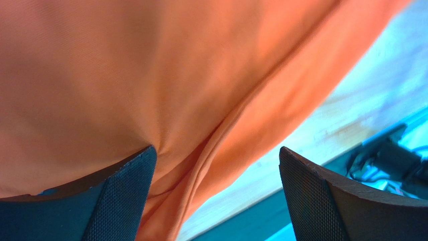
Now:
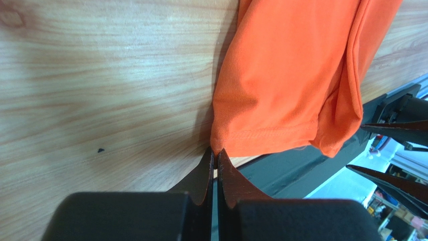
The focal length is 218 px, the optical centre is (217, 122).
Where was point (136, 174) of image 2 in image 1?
out of view
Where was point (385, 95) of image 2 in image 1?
[360, 143]
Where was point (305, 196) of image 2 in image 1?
on the gripper
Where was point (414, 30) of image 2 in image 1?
[383, 95]
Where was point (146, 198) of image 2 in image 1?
on the gripper
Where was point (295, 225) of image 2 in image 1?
on the gripper
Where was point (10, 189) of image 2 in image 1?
out of view
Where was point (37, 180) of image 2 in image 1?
out of view
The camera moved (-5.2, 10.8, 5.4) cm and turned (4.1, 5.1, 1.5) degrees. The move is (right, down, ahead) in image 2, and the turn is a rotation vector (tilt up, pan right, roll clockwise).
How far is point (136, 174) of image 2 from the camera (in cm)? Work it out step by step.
Match in image 1: out of view, so can't triangulate
Depth ~ 12.4 cm
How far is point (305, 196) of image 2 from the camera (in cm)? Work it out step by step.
Match in image 1: it moves with the camera, so can't triangulate
Depth ~ 3.3 cm
